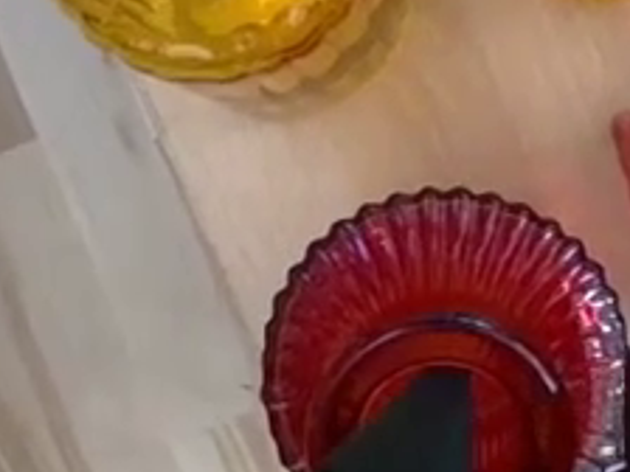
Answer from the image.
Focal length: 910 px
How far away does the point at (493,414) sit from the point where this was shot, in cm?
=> It's about 9.8 centimeters away.
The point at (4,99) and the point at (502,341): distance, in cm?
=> Estimated: 33.8 centimeters.
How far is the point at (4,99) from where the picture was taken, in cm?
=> I'd say 39.6 centimeters.
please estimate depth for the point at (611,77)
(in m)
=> Its depth is about 0.218 meters.
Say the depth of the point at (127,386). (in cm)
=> 39.1 centimeters or so.
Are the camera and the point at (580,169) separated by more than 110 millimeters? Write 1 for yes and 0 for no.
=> 1
